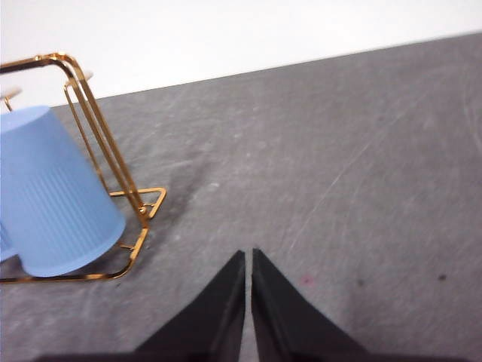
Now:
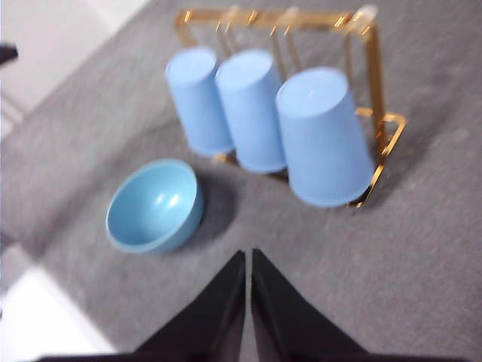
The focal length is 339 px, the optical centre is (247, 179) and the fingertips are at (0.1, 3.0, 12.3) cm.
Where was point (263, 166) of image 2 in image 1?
out of view
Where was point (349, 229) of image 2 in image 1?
[112, 304]
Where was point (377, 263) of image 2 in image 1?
[147, 327]
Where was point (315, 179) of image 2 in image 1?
[47, 234]
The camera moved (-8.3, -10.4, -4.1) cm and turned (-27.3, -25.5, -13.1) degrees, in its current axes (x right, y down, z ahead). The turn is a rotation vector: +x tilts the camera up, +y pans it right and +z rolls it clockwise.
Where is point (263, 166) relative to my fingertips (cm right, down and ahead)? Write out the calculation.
Match in image 1: out of view, so can't triangulate
Depth by eye: about 37.0 cm
Right of the camera = (x - centre x) * depth / focal length = (263 - 247) * 37.0 / 339 = 1.7 cm
Down from the camera = (y - centre y) * depth / focal length = (166 - 179) * 37.0 / 339 = -1.4 cm
From the fingertips = (right, down, depth) - fingertips = (1.7, -1.4, 37.0) - (0.1, 3.0, 12.3) = (1.6, -4.4, 24.7) cm
Would the fingertips close on that exact spot? no
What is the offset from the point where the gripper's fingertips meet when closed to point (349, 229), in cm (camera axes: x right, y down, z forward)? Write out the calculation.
Match in image 1: (112, 304)
Lens distortion: small
Without the rotation = (112, 304) rotated by (27.3, 25.5, 13.1) degrees = (269, 120)
Parallax in y = 120 - 229 = -109 px
Pixels from centre = 120 - 179 = -59 px
Depth = (focal length * move down - pixels from centre * move ahead) / parallax = (339 * (-10.4) - (-59) * (-4.1)) / (-109) = (-3525.6 - 241.9) / (-109) = -3767.5 / (-109) = 34.6 cm
Right of the camera = (x - centre x) * depth / focal length = (349 - 247) * 34.6 / 339 = 10.4 cm
Down from the camera = (y - centre y) * depth / focal length = (229 - 179) * 34.6 / 339 = 5.1 cm
From the fingertips = (right, down, depth) - fingertips = (10.4, 5.1, 34.6) - (0.1, 3.0, 12.3) = (10.3, 2.1, 22.3) cm
Would the fingertips close on that exact spot? no
